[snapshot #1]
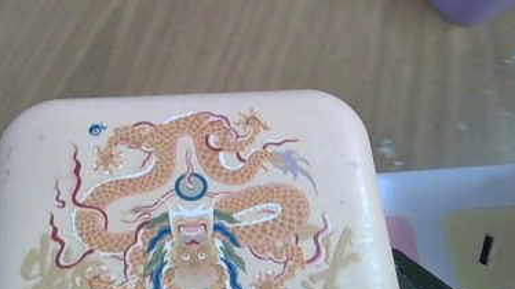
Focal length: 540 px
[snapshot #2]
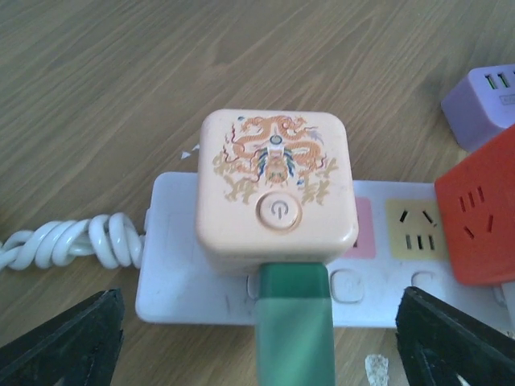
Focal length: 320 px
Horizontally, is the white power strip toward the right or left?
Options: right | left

left

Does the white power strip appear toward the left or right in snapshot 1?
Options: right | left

right

